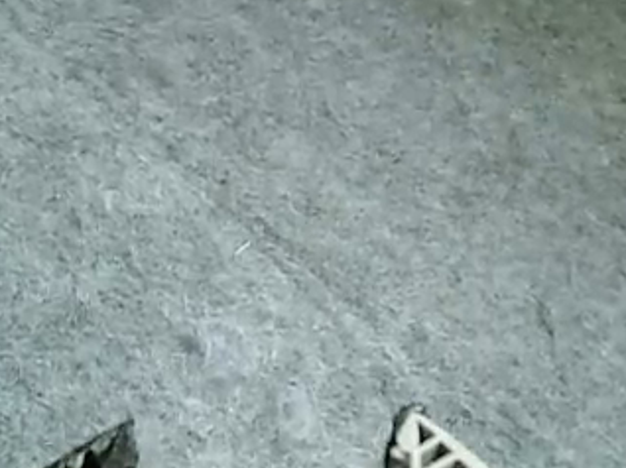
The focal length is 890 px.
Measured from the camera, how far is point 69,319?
0.22 metres

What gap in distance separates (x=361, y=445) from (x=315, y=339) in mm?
30

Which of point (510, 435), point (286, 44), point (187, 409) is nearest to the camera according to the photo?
point (187, 409)

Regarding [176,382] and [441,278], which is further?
[441,278]

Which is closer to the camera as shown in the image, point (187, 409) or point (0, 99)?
point (187, 409)

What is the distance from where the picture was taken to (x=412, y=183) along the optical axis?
272 millimetres

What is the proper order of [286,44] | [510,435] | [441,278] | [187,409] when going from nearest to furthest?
[187,409]
[510,435]
[441,278]
[286,44]

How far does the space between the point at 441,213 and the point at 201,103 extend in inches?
3.05

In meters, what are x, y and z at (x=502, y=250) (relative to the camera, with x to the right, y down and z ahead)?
(0.054, 0.005, 0.268)

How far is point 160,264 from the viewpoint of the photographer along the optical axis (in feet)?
0.76

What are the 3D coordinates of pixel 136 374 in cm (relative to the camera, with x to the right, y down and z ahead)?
(-4.3, 3.5, 21.5)

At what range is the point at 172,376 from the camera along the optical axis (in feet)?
0.71

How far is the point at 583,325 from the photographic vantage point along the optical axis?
26.2 cm

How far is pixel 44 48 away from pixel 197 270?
84mm

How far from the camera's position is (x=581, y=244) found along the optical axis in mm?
277

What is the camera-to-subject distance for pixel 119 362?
0.705ft

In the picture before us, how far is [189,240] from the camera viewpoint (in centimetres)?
23.9

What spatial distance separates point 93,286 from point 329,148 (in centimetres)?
8.5

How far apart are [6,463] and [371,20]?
0.608 ft

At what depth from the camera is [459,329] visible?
25.0 cm

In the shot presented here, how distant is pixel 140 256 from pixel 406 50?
0.392 ft

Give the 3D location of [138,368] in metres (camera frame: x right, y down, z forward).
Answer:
(-0.043, 0.033, 0.216)

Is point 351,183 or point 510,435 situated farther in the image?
point 351,183
